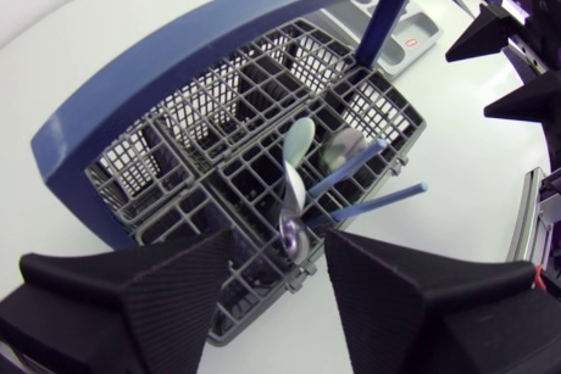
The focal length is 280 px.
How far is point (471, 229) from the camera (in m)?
0.306
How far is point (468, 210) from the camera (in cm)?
31.9
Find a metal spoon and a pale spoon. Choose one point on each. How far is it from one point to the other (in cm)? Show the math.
Metal spoon: pixel (343, 148), depth ≈ 14.8 cm
Pale spoon: pixel (298, 157), depth ≈ 13.9 cm
Difference across the image ≈ 2.6 cm
Depth difference = 14.8 − 13.9 = 0.9 cm
Total distance = √(difference across the image² + depth difference²) = √(2.6² + 0.9²) = 2.8 cm
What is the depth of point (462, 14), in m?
0.652
